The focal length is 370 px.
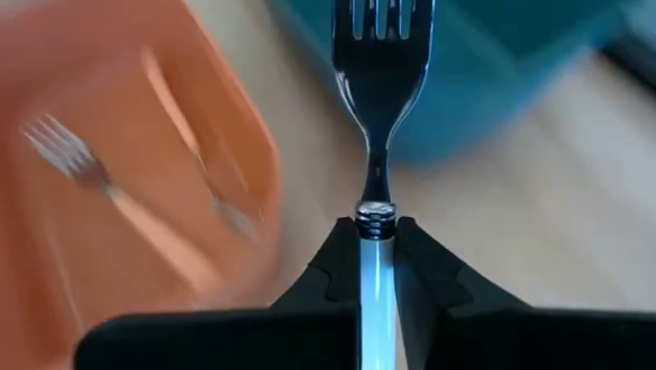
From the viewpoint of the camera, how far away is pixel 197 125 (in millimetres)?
308

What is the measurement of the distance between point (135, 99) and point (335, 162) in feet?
0.611

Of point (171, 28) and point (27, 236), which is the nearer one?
point (27, 236)

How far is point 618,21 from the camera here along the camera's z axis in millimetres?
201

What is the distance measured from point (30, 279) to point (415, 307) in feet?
0.919

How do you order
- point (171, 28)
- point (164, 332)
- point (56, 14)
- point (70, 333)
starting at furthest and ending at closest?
point (171, 28)
point (56, 14)
point (70, 333)
point (164, 332)

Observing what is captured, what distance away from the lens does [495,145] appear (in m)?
0.292

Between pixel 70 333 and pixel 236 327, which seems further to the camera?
pixel 70 333

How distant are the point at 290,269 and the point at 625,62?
34.4 cm

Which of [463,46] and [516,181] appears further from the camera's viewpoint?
[463,46]

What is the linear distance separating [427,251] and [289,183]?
0.686 ft

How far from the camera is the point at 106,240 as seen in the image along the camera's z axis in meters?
0.268

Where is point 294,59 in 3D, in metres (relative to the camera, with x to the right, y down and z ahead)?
(-0.031, -0.118, 0.340)

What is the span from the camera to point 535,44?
29.7 centimetres

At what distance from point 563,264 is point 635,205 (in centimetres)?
7.8

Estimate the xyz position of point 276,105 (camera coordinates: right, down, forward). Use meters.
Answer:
(-0.044, -0.070, 0.318)

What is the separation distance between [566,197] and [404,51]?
241mm

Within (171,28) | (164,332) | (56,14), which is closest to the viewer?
(164,332)

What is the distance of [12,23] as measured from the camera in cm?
26.1

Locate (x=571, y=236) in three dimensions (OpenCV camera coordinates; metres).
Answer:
(0.175, 0.037, 0.258)

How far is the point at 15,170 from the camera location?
28.4cm

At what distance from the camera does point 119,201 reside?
28.0 centimetres

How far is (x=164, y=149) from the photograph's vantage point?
0.982 ft
